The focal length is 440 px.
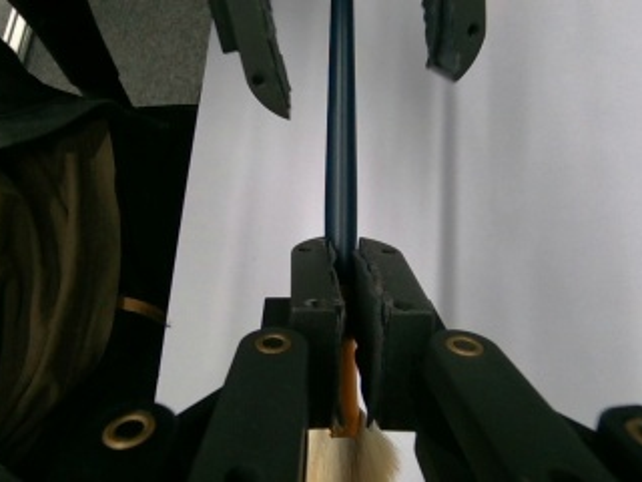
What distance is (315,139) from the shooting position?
0.826ft

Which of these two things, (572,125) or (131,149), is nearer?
(572,125)

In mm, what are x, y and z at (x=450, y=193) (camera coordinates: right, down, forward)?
(69, -25, 236)

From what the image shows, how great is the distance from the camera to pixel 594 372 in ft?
0.676

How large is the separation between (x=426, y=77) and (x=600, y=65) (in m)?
0.095

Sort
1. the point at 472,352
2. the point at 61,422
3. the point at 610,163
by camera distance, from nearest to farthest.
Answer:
1. the point at 472,352
2. the point at 610,163
3. the point at 61,422

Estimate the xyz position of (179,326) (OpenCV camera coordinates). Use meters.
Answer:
(-0.075, 0.045, 0.228)

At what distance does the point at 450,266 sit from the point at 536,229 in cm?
4.8

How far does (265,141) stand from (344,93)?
0.516ft

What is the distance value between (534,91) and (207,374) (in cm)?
23.5

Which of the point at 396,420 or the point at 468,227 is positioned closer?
the point at 396,420

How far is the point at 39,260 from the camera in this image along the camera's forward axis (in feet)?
1.035

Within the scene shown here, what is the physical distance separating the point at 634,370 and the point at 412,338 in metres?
0.189

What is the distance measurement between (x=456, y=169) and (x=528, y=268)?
0.206ft

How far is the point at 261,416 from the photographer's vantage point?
54 millimetres

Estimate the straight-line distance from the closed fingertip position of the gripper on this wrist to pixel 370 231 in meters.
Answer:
0.124

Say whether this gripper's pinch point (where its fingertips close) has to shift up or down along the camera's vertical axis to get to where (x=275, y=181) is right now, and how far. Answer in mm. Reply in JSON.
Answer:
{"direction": "up", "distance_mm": 40}

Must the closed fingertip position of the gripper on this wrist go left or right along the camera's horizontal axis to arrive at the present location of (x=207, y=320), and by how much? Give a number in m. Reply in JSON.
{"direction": "left", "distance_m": 0.063}

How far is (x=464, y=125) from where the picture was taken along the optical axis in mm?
247

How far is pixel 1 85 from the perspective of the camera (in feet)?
1.165

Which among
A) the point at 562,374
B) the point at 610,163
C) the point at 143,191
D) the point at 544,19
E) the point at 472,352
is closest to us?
the point at 472,352

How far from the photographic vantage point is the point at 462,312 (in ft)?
0.717

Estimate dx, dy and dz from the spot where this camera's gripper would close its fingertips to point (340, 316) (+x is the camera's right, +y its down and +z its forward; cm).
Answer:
(0.0, 0.6, -3.7)

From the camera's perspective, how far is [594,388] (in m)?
0.204

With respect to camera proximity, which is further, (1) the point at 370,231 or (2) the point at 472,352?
(1) the point at 370,231

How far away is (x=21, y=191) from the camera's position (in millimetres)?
324

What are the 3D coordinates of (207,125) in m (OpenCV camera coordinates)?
(-0.069, -0.070, 0.260)
